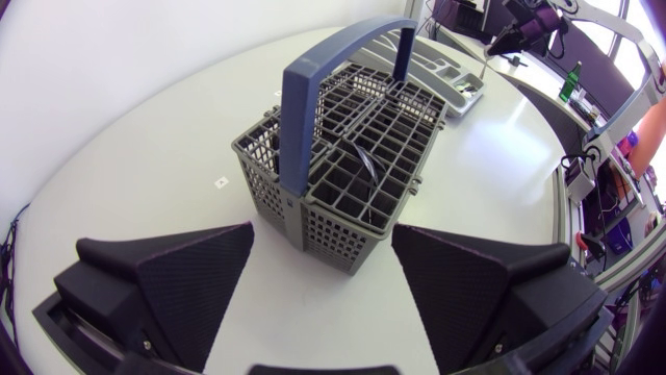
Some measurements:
point (458, 300) camera range:
0.052 m
point (380, 10) depth estimate:
1.015 m
point (170, 147) compared to point (172, 110), nearer:
point (170, 147)
farther from viewpoint point (458, 177) vs point (431, 119):
point (458, 177)
est. distance point (458, 300) to point (170, 147):
0.429 m
camera-to-point (269, 202) distance:
0.232 m
